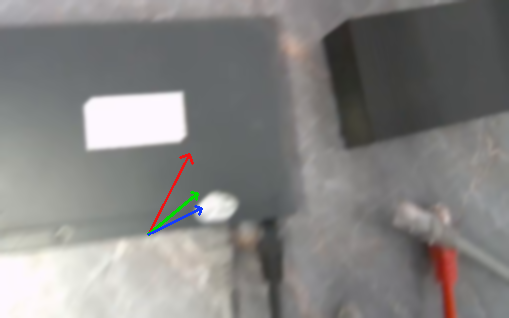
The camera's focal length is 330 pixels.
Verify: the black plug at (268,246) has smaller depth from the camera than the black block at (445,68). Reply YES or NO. YES
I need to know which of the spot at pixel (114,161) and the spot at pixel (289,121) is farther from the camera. The spot at pixel (289,121) is farther.
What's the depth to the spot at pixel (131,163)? The spot at pixel (131,163) sits about 15.5 centimetres away.
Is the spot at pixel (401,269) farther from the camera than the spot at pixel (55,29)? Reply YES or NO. YES
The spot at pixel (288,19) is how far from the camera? About 21.3 centimetres from the camera.
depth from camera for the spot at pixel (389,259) That's 22.4 centimetres.
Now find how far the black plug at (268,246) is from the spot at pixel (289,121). Close to 7.1 centimetres.
